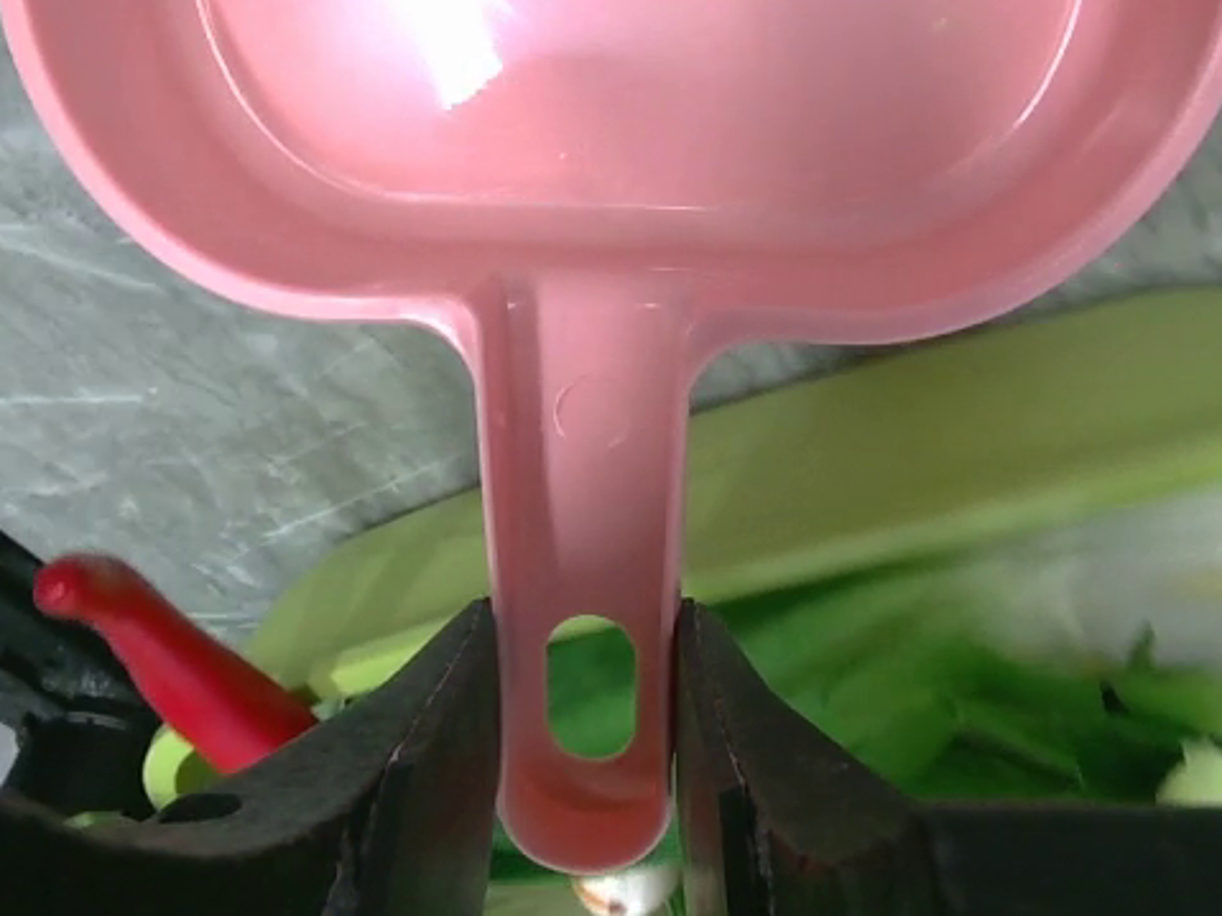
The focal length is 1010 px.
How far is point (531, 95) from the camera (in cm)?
12.7
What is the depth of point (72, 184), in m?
0.229
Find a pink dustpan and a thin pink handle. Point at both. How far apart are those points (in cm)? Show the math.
Pink dustpan: pixel (608, 139), depth ≈ 12.8 cm
Thin pink handle: pixel (580, 355), depth ≈ 12.0 cm
Gap across the image ≈ 2.9 cm
Depth gap = 12.8 − 12.0 = 0.8 cm
Distance = √(gap across the image² + depth gap²) = √(2.9² + 0.8²) = 3.0 cm
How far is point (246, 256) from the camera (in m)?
0.117
